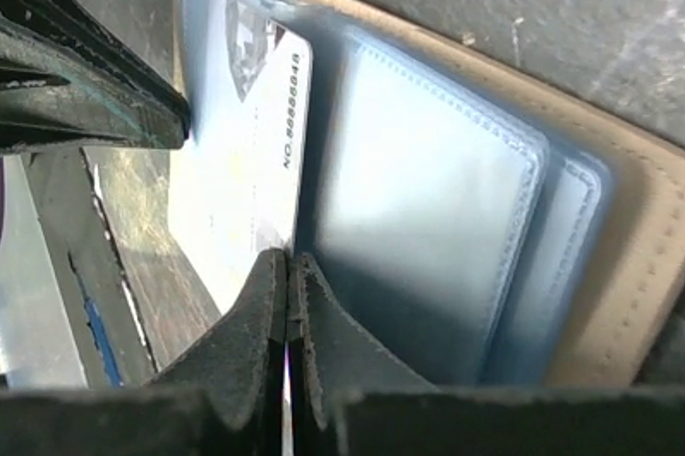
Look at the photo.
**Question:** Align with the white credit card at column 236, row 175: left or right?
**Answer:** left

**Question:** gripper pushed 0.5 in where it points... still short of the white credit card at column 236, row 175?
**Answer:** yep

